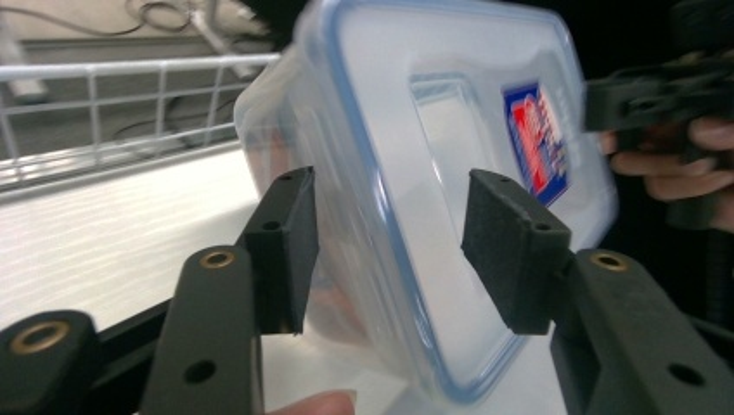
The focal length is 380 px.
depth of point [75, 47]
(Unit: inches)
Somewhere near 52.8 inches.
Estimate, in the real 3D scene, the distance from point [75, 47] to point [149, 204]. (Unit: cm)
approx 162.3 centimetres
